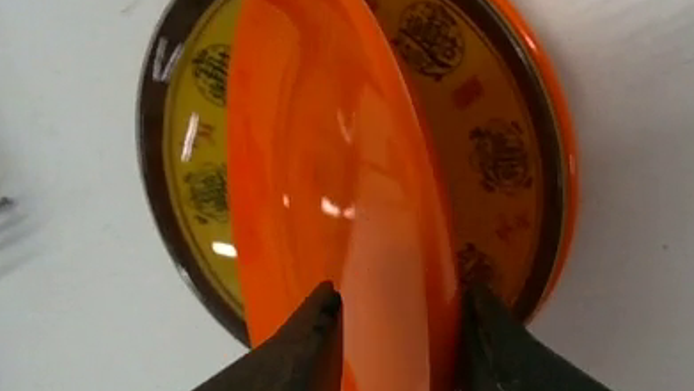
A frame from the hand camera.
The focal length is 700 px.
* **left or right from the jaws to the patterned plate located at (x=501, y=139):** right
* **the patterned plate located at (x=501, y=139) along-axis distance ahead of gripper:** 2.3 inches
